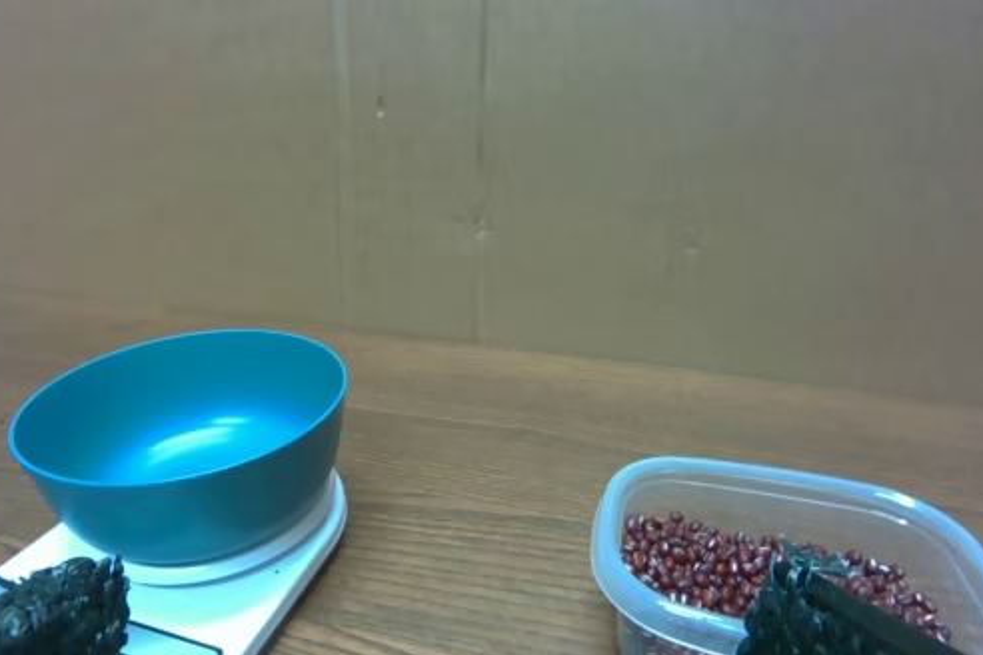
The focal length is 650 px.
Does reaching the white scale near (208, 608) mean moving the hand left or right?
From what I can see, left.
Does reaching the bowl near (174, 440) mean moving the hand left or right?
From what I can see, left.
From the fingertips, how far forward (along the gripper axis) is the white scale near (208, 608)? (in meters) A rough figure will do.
Something like 0.16 m.
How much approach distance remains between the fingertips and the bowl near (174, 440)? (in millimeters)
274 mm from the fingertips.
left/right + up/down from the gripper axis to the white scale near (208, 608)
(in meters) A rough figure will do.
The gripper should go 0.12 m left and 0.17 m down.
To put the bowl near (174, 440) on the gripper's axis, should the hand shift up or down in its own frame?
To aim directly at the bowl near (174, 440), the end effector must shift, in its own frame, down.
